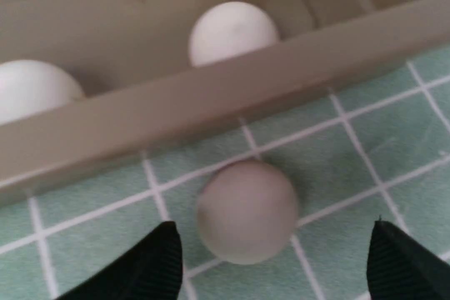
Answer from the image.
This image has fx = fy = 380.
Tell me how wide the plain ball @ (247, 206) is. In mm, please.
37 mm.
The plain ball @ (247, 206) — depth? In mm, please.
131 mm.
